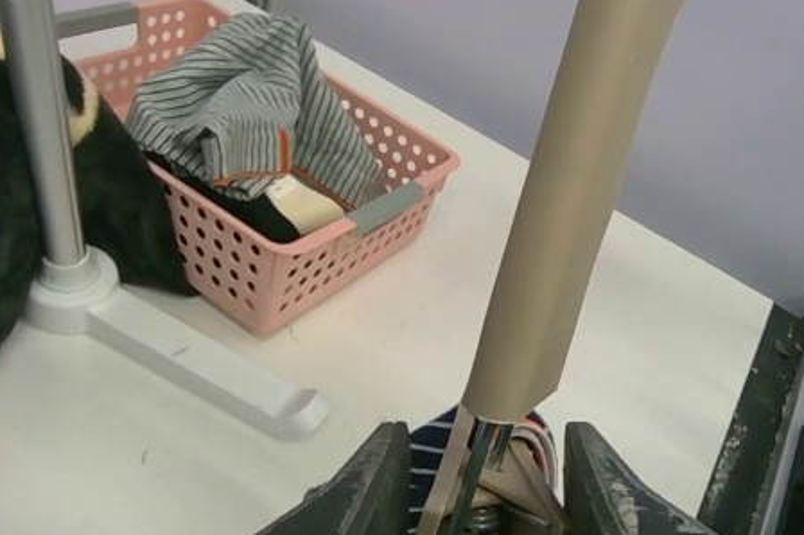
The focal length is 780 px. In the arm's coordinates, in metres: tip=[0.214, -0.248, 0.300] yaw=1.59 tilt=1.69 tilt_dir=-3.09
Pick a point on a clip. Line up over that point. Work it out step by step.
Clip: pixel (498, 510)
Going straight down, the gripper lands at: (488, 438)
Offset right in the image ≈ 0.004 m
Offset up in the image ≈ -0.011 m
Image right, in the arm's axes = (cos(yaw), sin(yaw)) = (cos(1.59), sin(1.59)) = (-0.019, 1.000)
Image up, in the arm's axes = (-sin(yaw), cos(yaw)) = (-1.000, -0.019)
Move = offset right · image right + offset up · image up = 0.004 · (-0.019, 1.000) + (-0.011) · (-1.000, -0.019) = (0.011, 0.004) m
Target = tip + move = (0.214, -0.248) + (0.011, 0.004) = (0.225, -0.244) m
Distance to move = √(0.011² + 0.004²) = 0.012 m
Lined up to begin with (within 0.02 m)? 0.012 < 0.02, so yes
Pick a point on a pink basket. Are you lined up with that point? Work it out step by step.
Pink basket: pixel (320, 252)
Going straight down, the gripper lands at: (488, 438)
Offset right in the image ≈ -0.054 m
Offset up in the image ≈ 0.314 m
Image right, in the arm's axes = (cos(yaw), sin(yaw)) = (cos(1.59), sin(1.59)) = (-0.019, 1.000)
Image up, in the arm's axes = (-sin(yaw), cos(yaw)) = (-1.000, -0.019)
Move = offset right · image right + offset up · image up = -0.054 · (-0.019, 1.000) + 0.314 · (-1.000, -0.019) = (-0.313, -0.060) m
Target = tip + move = (0.214, -0.248) + (-0.313, -0.060) = (-0.099, -0.308) m
Distance to move = √((-0.313)² + (-0.060)²) = 0.319 m
Lined up (within 0.02 m)? 0.319 ≥ 0.02, so no
